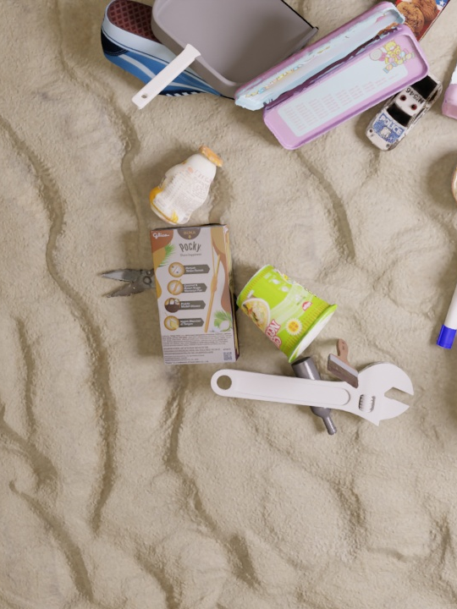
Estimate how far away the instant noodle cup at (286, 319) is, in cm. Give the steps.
Edge pixels: (248, 280), (317, 335)
True span ≈ 11.7 cm
Span in the image = √((317 - 248)² + (335 - 280)²) = 88 px
Focal length ≈ 780 px
Depth = focal length × true span / span in the image = 780 × 11.7 / 88 = 103.7 cm
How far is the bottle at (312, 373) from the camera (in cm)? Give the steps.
Edge pixels: (300, 358), (334, 434)
True span ≈ 11.5 cm
Span in the image = √((334 - 300)² + (434 - 358)²) = 83 px
Depth = focal length × true span / span in the image = 780 × 11.5 / 83 = 108.1 cm
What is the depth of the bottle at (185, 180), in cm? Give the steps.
Edge pixels: (215, 153), (159, 218)
True span ≈ 11.4 cm
Span in the image = √((215 - 159)² + (218 - 153)²) = 86 px
Depth = focal length × true span / span in the image = 780 × 11.4 / 86 = 103.4 cm
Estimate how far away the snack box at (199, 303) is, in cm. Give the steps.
Edge pixels: (190, 225), (203, 363)
True span ≈ 18.9 cm
Span in the image = √((203 - 190)² + (363 - 225)²) = 139 px
Depth = focal length × true span / span in the image = 780 × 18.9 / 139 = 106.1 cm
